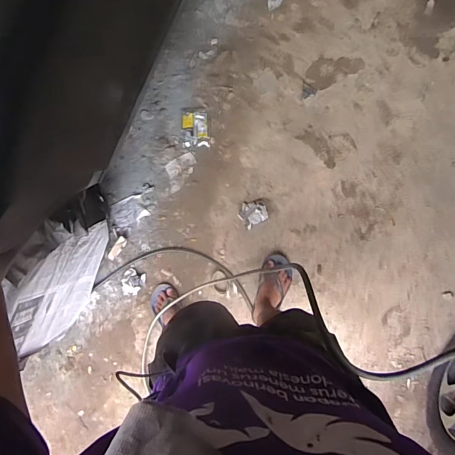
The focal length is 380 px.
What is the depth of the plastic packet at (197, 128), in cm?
151.9
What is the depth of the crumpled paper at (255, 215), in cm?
146.5
